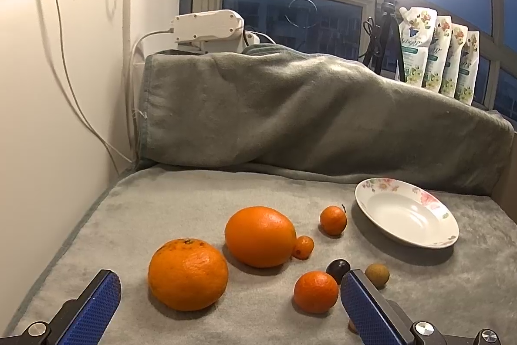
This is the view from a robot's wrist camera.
Please compare the dark fruit at (339, 268) and the white floral plate and say which is nearer to the camera.
=> dark fruit
Work out how far the big mandarin at (188, 271) is from the camera's viewpoint. In millimeters, please. Digits only.
=> 204
Is the big mandarin at (188, 271) more than 100 millimetres wide, edge to edge?
=> No
